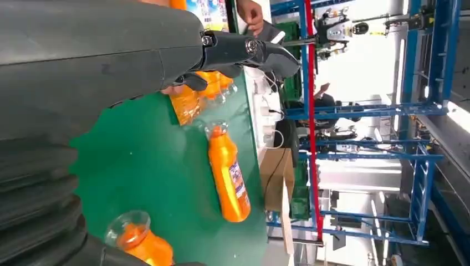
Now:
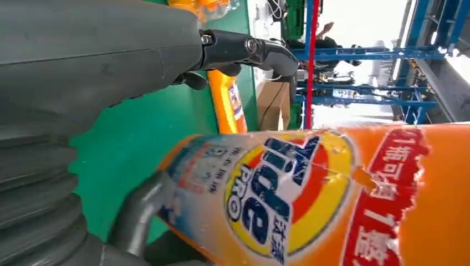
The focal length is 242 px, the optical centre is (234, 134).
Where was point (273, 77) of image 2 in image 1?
[274, 145]
